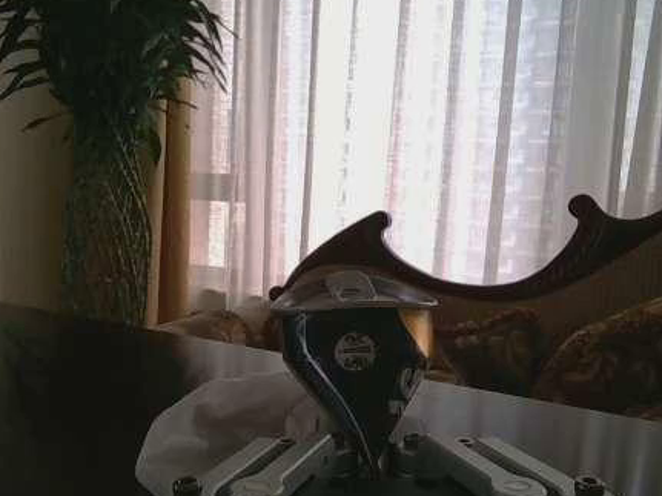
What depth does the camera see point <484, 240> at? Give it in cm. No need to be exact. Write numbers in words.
two hundred seventeen centimetres
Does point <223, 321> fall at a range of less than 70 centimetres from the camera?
nope
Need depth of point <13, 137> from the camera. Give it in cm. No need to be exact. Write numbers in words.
two hundred fifty-two centimetres
